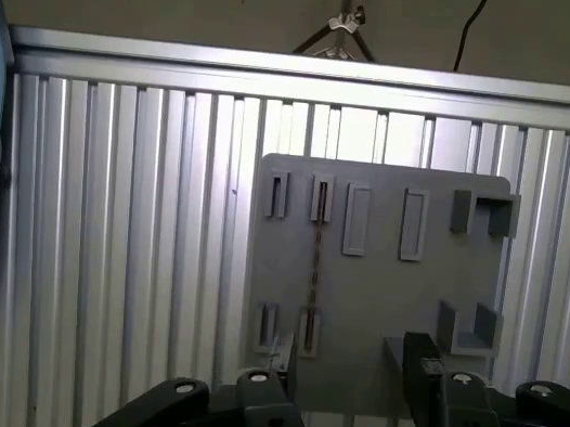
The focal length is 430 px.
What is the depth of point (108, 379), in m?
0.367
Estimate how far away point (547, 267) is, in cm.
36.7
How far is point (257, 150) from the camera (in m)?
0.353
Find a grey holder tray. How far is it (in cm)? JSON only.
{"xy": [413, 243], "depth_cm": 34.7}
